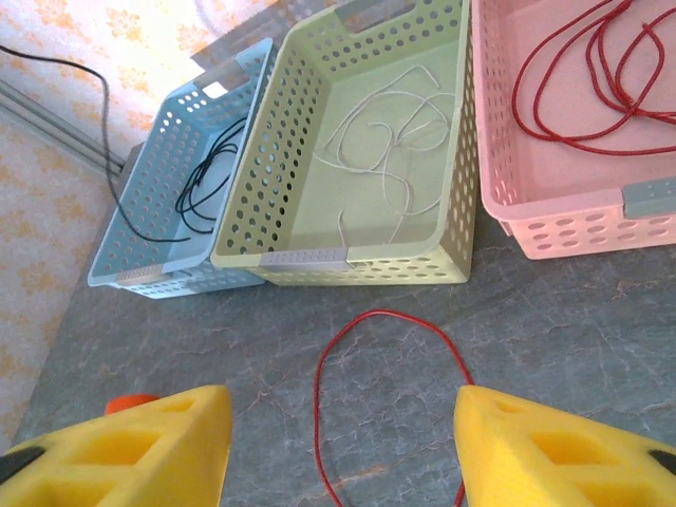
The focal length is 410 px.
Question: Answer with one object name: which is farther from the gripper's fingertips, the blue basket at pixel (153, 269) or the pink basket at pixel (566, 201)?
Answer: blue basket

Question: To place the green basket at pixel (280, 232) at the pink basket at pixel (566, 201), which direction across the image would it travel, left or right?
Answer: right

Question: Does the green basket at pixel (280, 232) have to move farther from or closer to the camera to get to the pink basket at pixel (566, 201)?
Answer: closer

